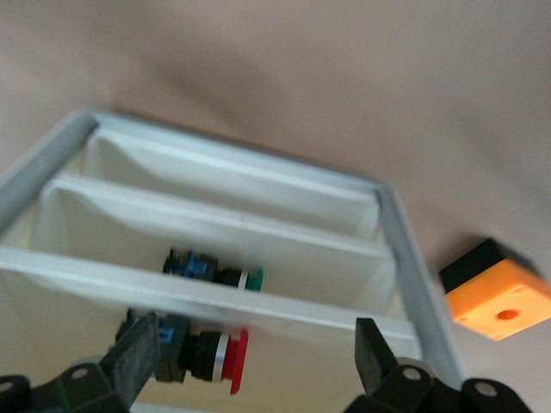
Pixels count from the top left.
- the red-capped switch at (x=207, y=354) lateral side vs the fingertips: left
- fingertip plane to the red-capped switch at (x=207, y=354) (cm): 3.2
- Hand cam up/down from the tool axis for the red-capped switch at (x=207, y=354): down
